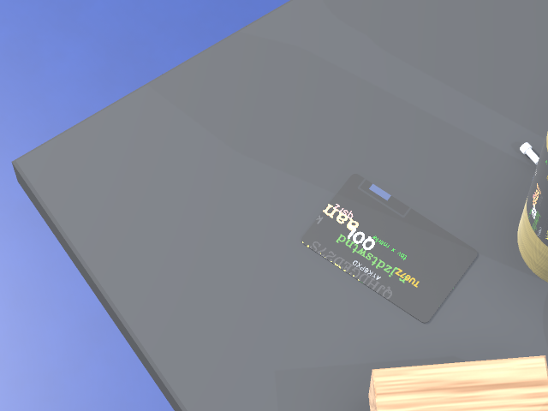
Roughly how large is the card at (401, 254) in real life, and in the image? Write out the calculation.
True size ≈ 8.6 cm
Edges: (327, 205), (452, 288)
Size in the image = √((452 - 327)² + (288 - 205)²) = 150 px
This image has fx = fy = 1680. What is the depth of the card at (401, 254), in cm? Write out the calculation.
Depth = focal length × true size / size in the image = 1680 × 8.6 / 150 = 96.3 cm
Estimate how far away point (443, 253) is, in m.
0.94
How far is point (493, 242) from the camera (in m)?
0.95
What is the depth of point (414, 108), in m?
0.98
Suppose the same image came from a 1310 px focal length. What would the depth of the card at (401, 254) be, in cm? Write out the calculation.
Depth = focal length × true size / size in the image = 1310 × 8.6 / 150 = 75.1 cm
